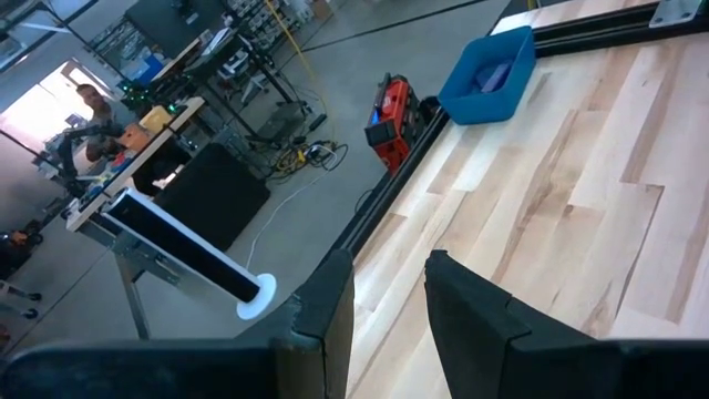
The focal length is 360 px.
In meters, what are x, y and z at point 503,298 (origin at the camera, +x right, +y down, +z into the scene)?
(0.030, 0.020, 0.073)

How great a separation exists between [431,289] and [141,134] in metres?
2.789

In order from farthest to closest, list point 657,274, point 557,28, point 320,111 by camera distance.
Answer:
1. point 320,111
2. point 557,28
3. point 657,274

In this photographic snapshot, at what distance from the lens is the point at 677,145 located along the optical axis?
0.416 metres

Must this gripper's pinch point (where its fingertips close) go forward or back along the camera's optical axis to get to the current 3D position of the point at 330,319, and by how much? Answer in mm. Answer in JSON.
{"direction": "back", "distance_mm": 45}

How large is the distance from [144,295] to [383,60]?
2957 mm

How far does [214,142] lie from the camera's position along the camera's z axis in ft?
8.635

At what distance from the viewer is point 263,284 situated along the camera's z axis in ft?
7.015

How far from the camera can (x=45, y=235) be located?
4.296 meters

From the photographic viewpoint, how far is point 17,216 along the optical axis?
391.2 centimetres

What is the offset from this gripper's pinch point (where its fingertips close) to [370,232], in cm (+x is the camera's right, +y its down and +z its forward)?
(1.2, 3.1, 50.9)

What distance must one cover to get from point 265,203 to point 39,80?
113.28 inches

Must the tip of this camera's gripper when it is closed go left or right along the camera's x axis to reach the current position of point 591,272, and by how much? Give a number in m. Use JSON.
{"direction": "right", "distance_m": 0.240}

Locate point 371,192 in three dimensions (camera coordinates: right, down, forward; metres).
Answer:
(0.083, -0.064, 2.161)

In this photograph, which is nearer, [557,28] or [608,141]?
[608,141]

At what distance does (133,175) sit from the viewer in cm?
257.3

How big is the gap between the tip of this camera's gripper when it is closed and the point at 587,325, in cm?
34.2

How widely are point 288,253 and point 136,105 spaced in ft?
6.240

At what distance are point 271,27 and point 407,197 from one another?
5.688 m

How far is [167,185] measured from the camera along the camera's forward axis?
242.6cm

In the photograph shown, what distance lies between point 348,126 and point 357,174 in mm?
689

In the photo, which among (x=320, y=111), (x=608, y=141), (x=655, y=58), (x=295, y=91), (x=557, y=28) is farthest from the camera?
(x=295, y=91)

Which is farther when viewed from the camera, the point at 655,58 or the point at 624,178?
the point at 655,58

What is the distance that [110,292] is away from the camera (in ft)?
11.021

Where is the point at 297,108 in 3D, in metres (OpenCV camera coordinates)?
(-0.600, -0.943, 3.569)

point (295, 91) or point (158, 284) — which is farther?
point (295, 91)

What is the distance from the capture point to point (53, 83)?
3.663 m
